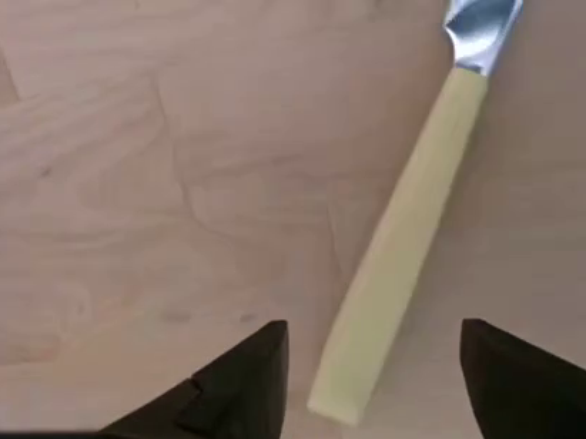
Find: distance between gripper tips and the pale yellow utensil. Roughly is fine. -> approximately 3 inches
